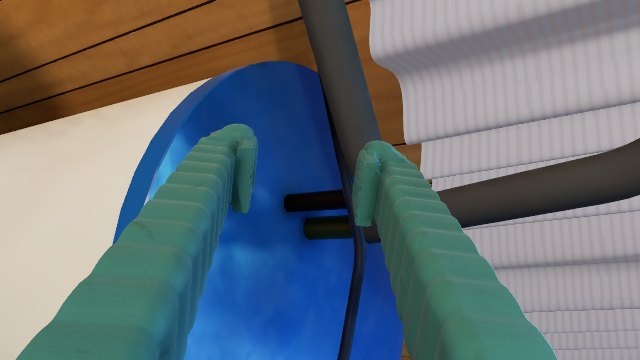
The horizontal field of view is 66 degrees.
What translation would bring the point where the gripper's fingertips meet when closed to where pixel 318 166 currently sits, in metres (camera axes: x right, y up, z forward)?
(0.007, 0.014, 0.341)

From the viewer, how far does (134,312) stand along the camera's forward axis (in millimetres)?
99

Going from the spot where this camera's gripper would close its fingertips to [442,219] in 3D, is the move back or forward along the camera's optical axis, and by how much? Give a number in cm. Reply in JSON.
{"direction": "back", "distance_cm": 11.6}

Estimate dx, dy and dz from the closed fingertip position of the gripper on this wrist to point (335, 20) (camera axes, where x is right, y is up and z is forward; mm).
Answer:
(23, 139, 144)

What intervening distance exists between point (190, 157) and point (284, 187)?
34.4 cm

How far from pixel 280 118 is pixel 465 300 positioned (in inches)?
18.78

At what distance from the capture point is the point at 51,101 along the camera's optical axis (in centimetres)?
113.2

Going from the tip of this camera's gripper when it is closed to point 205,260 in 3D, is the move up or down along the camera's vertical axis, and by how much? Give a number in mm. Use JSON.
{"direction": "down", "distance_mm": 30}

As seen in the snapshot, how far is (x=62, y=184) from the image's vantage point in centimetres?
50.3

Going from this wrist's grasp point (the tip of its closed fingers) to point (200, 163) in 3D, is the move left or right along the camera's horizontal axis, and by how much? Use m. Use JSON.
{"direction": "left", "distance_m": 0.045}

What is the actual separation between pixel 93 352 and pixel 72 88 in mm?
1128

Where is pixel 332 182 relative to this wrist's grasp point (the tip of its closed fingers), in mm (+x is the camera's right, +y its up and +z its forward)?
(26, -7, 368)

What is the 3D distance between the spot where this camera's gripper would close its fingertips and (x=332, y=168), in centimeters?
37.2

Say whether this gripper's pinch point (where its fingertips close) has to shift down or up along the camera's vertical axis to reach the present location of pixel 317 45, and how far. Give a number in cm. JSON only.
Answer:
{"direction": "up", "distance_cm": 12.0}

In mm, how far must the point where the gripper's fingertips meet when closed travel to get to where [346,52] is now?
194

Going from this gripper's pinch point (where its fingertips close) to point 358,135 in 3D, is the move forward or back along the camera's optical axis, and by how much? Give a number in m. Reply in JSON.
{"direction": "forward", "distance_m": 0.176}

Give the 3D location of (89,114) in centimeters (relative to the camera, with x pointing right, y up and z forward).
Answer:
(-29.8, 8.5, 64.2)

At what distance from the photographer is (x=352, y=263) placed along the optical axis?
0.70 meters

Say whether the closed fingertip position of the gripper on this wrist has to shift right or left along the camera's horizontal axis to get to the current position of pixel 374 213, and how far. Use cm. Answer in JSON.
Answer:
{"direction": "right", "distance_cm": 3.9}

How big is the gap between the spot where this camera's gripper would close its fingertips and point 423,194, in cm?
9.9
